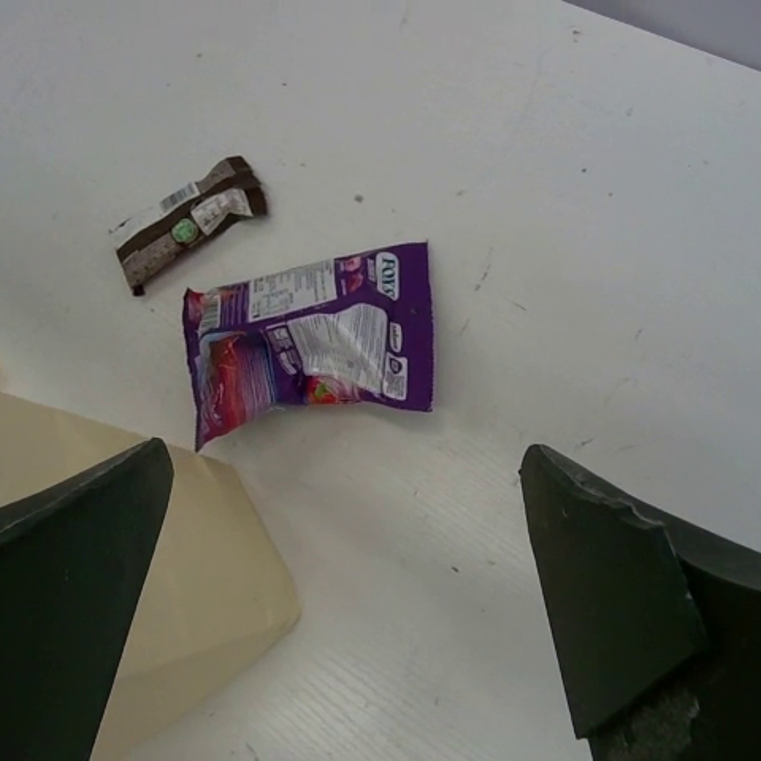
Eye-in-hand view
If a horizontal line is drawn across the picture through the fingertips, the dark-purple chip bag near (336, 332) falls above it.
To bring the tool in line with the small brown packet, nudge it left.
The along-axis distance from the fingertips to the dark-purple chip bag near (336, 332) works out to 178 millimetres.
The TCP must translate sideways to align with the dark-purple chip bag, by 15 millimetres to the left.
